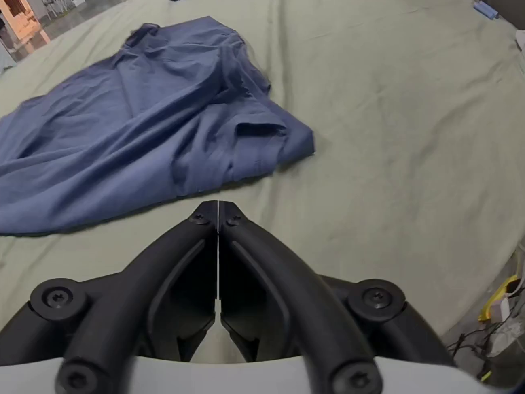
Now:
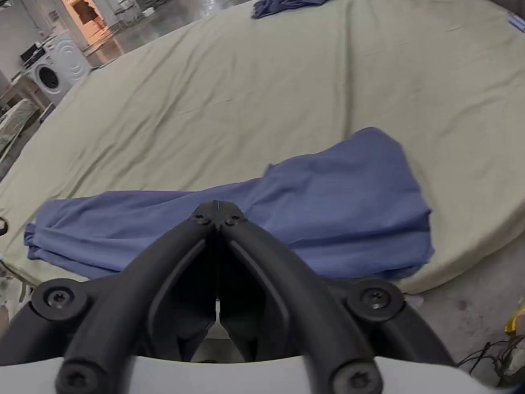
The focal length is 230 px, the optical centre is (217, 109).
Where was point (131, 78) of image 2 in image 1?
[33, 79]
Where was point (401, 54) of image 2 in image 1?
[353, 39]
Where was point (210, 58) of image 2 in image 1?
[113, 50]
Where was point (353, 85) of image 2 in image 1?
[287, 82]
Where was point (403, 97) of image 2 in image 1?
[362, 99]
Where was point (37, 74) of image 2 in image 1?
out of view
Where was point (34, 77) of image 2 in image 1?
out of view
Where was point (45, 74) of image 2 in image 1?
out of view
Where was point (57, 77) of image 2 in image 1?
out of view
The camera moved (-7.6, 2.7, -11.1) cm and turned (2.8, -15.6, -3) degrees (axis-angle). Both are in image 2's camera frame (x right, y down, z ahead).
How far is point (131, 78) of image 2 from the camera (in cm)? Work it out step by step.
Match in image 1: (33, 79)
Lens distortion: too large to triangulate
Estimated depth ≈ 82.9 cm
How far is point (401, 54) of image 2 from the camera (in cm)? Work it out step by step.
Match in image 1: (353, 39)
Lens distortion: too large to triangulate
Estimated depth ≈ 34.9 cm
